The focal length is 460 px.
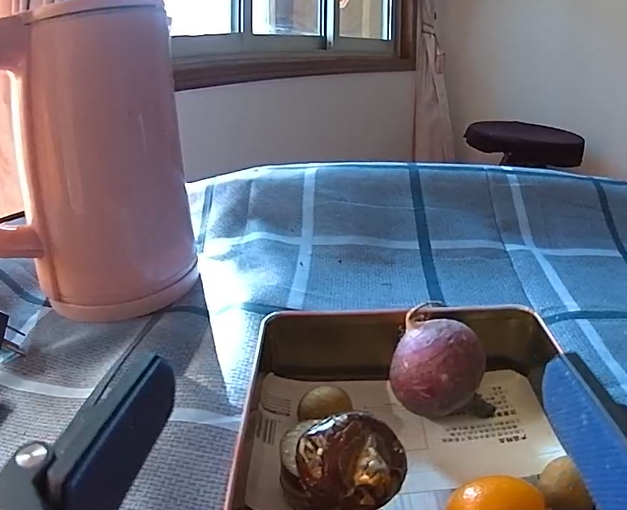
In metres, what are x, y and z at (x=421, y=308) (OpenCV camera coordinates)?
(0.055, 0.028, 0.230)

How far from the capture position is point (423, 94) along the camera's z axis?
2324mm

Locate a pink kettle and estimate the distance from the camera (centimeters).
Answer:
(86, 157), 28.1 centimeters

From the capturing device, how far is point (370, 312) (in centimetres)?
24.0

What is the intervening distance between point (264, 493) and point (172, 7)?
1.339 metres

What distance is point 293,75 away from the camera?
1544 mm

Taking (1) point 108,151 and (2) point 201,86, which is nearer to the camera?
(1) point 108,151

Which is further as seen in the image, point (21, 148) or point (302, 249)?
point (302, 249)

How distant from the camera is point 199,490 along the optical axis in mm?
186

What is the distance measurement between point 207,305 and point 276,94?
1.303 m

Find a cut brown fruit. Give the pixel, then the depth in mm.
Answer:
[348, 461], 145 mm

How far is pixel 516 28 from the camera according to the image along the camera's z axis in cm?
213.6

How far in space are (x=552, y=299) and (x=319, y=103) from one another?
153.7 centimetres

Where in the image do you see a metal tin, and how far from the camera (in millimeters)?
[332, 337], 247 millimeters

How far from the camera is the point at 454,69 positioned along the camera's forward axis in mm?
2428

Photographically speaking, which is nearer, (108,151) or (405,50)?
(108,151)

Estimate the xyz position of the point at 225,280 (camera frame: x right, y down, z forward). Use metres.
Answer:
(-0.072, 0.021, 0.364)

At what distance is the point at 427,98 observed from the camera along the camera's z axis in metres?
2.319

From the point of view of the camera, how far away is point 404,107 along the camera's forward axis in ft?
7.571

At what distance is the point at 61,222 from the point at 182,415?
0.164 metres

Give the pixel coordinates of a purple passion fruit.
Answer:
[437, 369]
